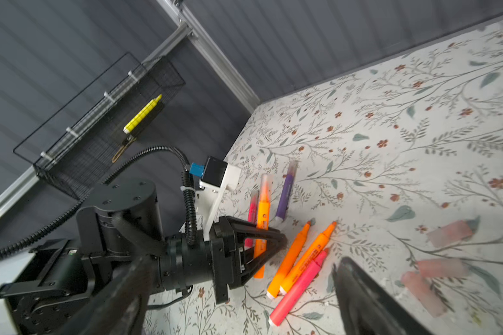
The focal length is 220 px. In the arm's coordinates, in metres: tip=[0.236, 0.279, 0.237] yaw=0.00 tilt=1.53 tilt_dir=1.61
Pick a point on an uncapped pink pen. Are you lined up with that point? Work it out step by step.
Uncapped pink pen: pixel (297, 287)
Going straight down, the gripper lands: below the image
Offset right in the image ≈ -0.080 m
Offset up in the image ≈ 0.111 m
Image right, in the arm's axes = (cos(yaw), sin(yaw)) = (cos(0.00), sin(0.00)) = (1.000, 0.000)
Image up, in the arm's axes = (-sin(yaw), cos(yaw)) = (0.000, 1.000)
Move = offset right · image right + offset up · image up = -0.080 · (1.000, 0.000) + 0.111 · (0.000, 1.000) = (-0.080, 0.111) m
New position = tip + move = (0.236, 0.279) + (-0.080, 0.111) = (0.156, 0.390) m
Length of the move = √((-0.080)² + 0.111²) = 0.137 m
Lined up (within 0.02 m)? 0.137 ≥ 0.02, so no
